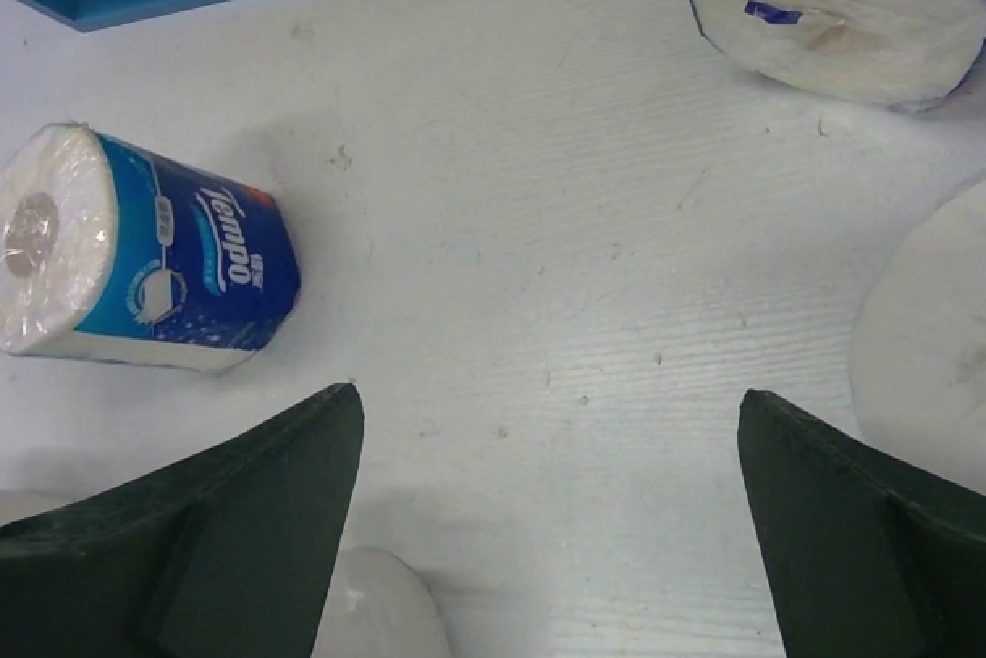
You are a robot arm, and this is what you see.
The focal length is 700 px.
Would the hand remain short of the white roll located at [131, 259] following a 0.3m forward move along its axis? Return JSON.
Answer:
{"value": false}
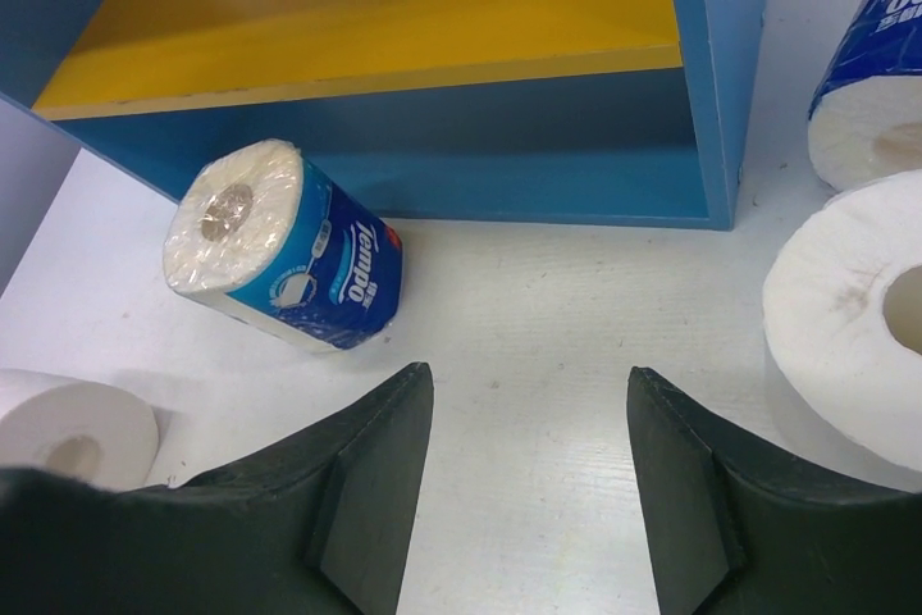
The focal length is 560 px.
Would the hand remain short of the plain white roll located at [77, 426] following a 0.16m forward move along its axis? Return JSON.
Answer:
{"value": false}
